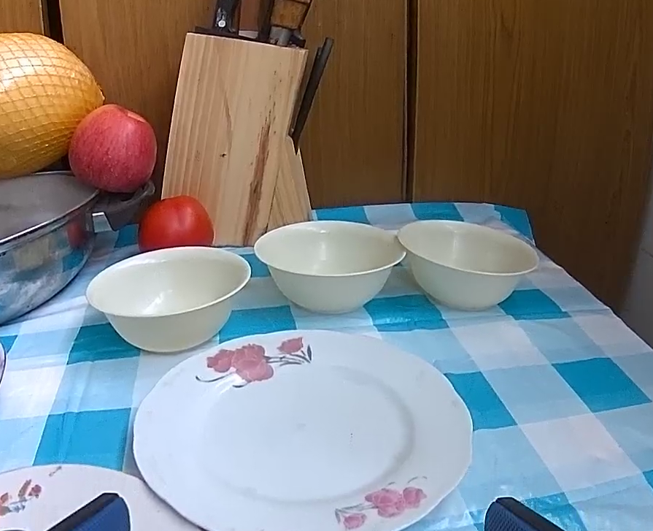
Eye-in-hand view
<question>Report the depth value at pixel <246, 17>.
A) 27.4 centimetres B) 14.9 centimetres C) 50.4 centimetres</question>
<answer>C)</answer>
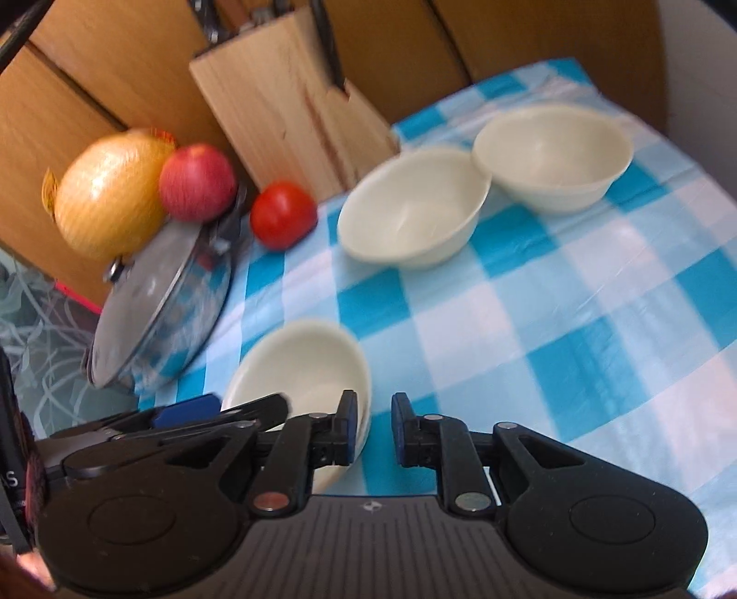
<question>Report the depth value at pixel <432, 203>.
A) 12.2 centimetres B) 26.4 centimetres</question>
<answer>B)</answer>
